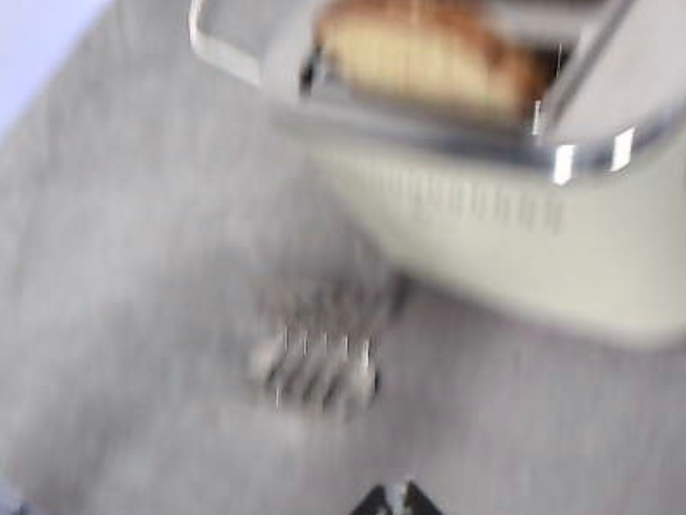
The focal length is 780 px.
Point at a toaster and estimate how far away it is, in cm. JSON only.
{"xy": [614, 215], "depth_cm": 32.8}
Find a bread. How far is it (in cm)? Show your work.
Pixel: (410, 42)
Opposite edges: (317, 21), (545, 70)
Apparent span = √((545 - 317)² + (70 - 21)²) = 233 px
Physical span ≈ 10.8 cm
Depth = focal length × physical span / apparent span = 780 × 10.8 / 233 = 36.2 cm
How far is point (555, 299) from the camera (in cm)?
43.3
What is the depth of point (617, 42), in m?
0.320
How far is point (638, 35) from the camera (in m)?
0.317
